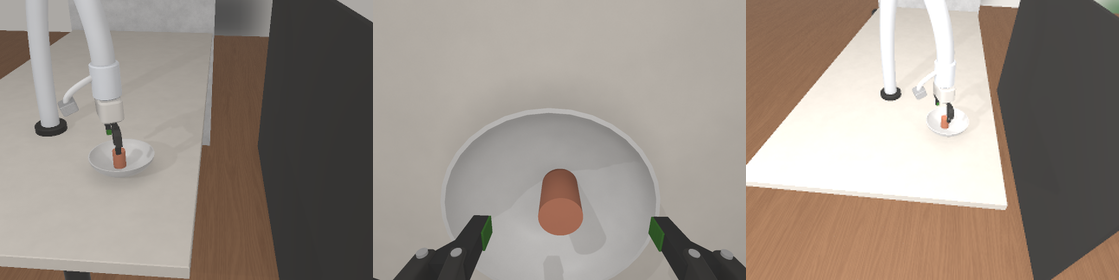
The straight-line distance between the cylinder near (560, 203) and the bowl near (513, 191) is 6.3 cm.
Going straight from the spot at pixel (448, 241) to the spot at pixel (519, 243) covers 7.5 cm.
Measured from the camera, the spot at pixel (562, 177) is 16.6 cm away.
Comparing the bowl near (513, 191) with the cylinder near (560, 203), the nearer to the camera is the cylinder.
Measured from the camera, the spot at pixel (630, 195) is 17.3 cm away.
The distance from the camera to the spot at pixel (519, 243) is 19.4 cm.
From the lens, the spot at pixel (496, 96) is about 16.5 cm away.
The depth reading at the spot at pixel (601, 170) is 18.0 cm.
